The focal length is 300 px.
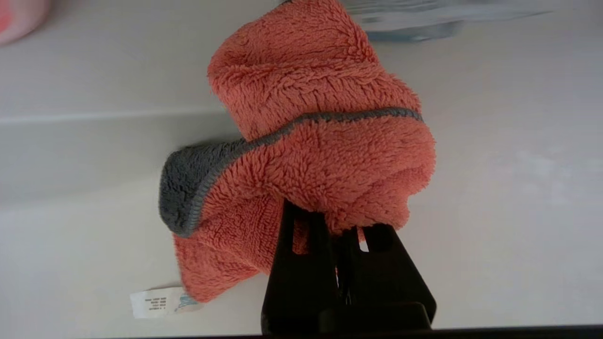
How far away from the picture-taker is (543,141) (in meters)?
0.212

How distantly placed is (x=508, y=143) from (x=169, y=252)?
0.975 feet

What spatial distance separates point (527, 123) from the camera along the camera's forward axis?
211mm

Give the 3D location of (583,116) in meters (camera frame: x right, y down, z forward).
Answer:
(0.200, -0.039, 0.214)

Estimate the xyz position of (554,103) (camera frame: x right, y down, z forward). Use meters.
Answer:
(0.178, -0.047, 0.213)

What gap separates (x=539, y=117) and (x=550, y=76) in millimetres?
31

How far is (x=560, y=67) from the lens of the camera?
213 mm

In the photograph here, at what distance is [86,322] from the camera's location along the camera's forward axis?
28.0cm

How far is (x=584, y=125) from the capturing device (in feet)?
0.703

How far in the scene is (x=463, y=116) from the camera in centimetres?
20.8

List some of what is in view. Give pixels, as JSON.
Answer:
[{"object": "towel", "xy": [320, 141]}]

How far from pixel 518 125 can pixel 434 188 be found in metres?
0.075

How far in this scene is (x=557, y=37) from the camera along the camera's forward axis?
0.696ft

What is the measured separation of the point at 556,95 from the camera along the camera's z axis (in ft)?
0.698

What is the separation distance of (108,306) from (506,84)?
38.2 centimetres
